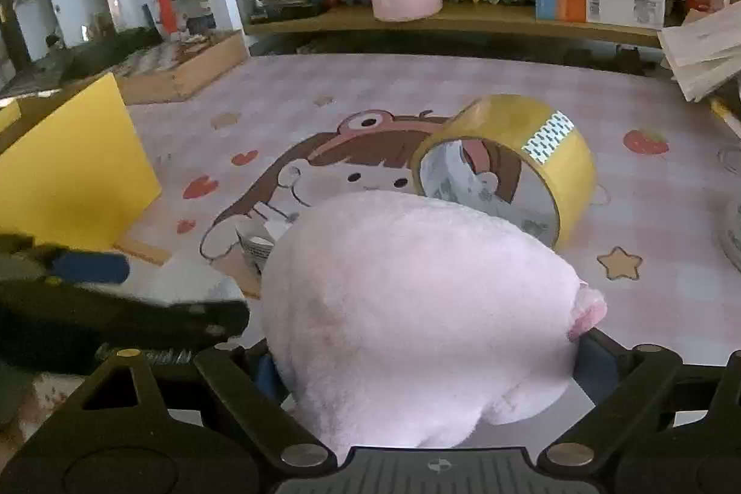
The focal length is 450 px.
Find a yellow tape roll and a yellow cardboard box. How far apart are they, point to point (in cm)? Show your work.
Yellow tape roll: pixel (447, 167), depth: about 26.0 cm
Yellow cardboard box: pixel (60, 170), depth: about 23.7 cm
Gap in the image plane: about 27.1 cm
Depth gap = 26.0 - 23.7 = 2.3 cm
Total distance = sqrt(gap in the image plane^2 + depth gap^2) = sqrt(27.1^2 + 2.3^2) = 27.2 cm
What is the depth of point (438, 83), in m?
0.44
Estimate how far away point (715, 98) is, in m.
0.35
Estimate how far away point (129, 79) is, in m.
0.52
